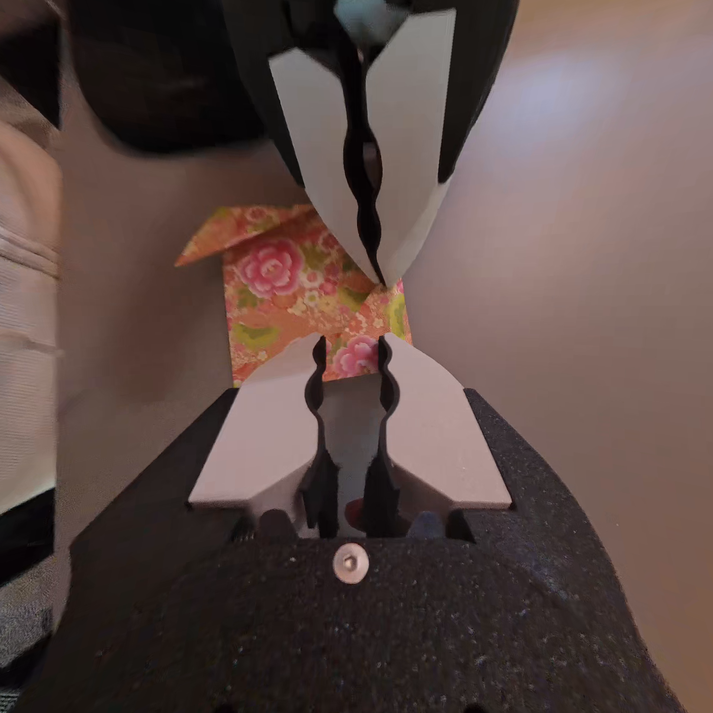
Question: How far is the spot at (152, 90) to the spot at (515, 124), in millimeters? Number only.
Answer: 192

Question: Give the depth of the spot at (53, 321) relative to the camera. In millimeters, please. Number only.
Answer: 164

Question: Using depth, how far is the spot at (90, 204) from the spot at (365, 477), in millimeters? Number only.
Answer: 215

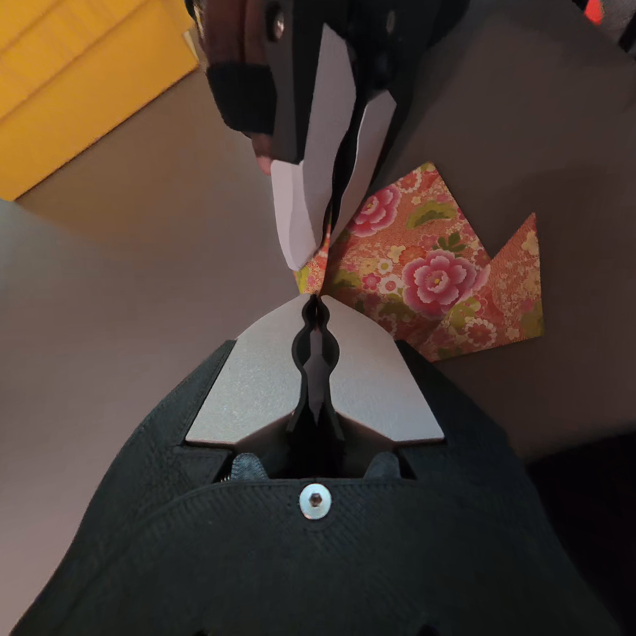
Question: How far is the spot at (126, 37) to the spot at (17, 92), in millimeters? Number only.
Answer: 104

Question: Give the depth of the spot at (126, 37) relative to the camera. In millimeters, please. Number only.
Answer: 221

Question: Using depth, how far is the spot at (484, 462) from the spot at (14, 284), in millimeters? Number only.
Answer: 388

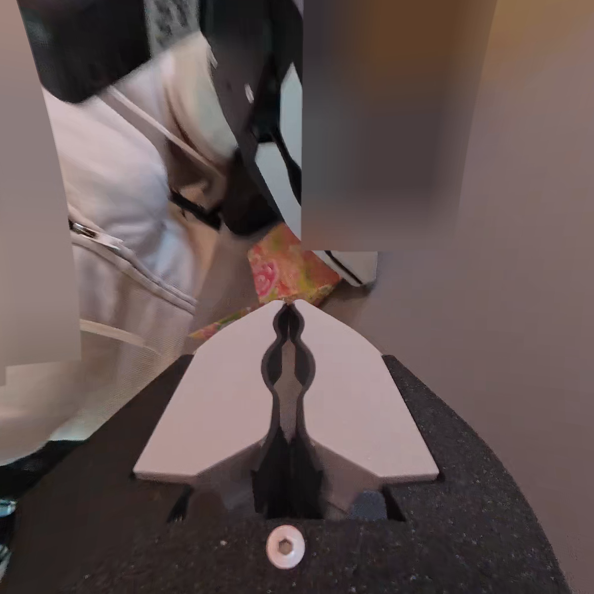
Question: How far is the spot at (572, 487) to the spot at (203, 422), in millimeters? Number only.
Answer: 99

Question: Give the depth of the spot at (330, 353) relative to the camera. In millimeters, please. Number only.
Answer: 97

Question: Using depth, how far is the spot at (74, 80) from the spot at (330, 353), in millimeters? Number only.
Answer: 147

